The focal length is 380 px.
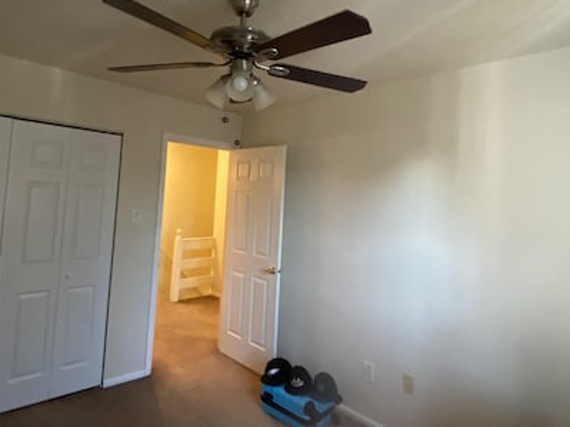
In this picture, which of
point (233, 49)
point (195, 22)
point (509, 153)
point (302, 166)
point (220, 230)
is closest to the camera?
point (233, 49)

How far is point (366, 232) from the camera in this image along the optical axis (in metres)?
2.89

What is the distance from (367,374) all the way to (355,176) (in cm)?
145

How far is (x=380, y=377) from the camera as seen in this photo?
285cm

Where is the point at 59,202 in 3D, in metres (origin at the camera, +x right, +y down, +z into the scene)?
(-1.70, -0.10, 2.79)

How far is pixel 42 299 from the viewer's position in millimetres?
2800

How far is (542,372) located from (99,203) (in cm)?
309

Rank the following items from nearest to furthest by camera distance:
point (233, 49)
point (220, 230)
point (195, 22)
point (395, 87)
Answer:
point (233, 49)
point (195, 22)
point (395, 87)
point (220, 230)

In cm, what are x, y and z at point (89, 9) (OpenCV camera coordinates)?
(-97, -102, 175)

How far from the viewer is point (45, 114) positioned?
2.63 meters

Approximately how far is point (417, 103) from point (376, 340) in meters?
1.70

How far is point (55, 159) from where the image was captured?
2744 millimetres

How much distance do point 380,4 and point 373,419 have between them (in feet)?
8.86

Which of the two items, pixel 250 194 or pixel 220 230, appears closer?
pixel 250 194

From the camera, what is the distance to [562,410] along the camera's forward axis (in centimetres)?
211

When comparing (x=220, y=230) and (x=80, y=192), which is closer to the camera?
(x=80, y=192)

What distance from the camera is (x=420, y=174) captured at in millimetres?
2602

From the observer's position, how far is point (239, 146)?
3847 mm

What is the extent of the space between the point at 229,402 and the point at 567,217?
2.58 m

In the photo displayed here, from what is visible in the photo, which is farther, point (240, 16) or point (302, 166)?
point (302, 166)

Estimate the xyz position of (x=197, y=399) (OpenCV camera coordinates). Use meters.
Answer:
(-0.68, 1.41, 3.08)

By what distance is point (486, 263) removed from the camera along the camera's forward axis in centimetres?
235

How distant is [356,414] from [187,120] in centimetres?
276
